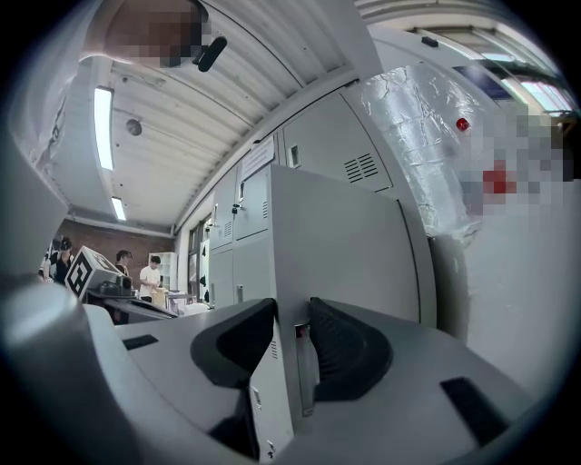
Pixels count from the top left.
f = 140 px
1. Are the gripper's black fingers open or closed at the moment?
Open, with a slight gap
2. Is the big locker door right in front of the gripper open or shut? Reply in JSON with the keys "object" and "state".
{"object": "locker door", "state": "open"}
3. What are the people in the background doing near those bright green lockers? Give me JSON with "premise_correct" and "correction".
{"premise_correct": false, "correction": "The lockers are grey or white, not bright green."}
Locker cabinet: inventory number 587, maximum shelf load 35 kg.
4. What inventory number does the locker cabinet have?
587
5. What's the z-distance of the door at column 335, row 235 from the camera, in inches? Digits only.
4.9
